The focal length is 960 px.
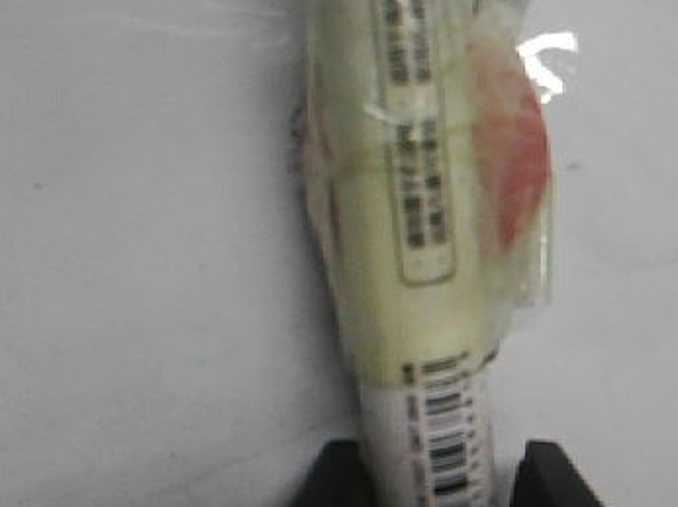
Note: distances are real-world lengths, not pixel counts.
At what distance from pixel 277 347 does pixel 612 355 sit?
4.7 centimetres

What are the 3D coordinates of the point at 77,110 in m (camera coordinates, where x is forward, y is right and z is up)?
(0.110, -0.029, 0.016)

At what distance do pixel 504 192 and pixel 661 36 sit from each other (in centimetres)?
4.0

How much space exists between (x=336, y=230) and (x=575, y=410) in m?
0.055

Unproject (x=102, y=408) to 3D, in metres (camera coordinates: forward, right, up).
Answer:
(0.119, -0.028, -0.018)

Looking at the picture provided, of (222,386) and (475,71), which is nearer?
(475,71)

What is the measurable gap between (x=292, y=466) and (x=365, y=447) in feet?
0.069

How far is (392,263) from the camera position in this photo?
0.310 ft

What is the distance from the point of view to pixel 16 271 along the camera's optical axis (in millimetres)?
114

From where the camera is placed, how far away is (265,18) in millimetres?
101

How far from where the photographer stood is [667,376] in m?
0.134

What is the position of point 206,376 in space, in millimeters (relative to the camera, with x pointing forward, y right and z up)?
(120, -16, -15)

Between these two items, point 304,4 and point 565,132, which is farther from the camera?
point 565,132

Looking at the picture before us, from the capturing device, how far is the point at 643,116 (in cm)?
12.3

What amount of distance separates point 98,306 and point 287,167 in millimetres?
29

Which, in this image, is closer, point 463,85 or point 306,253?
point 463,85

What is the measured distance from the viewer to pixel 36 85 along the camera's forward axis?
0.110m

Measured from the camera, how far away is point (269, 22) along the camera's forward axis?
0.332 feet

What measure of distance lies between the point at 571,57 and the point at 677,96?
0.016 meters

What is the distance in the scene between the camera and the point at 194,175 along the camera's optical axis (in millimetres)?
110

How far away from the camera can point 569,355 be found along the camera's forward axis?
0.131 m
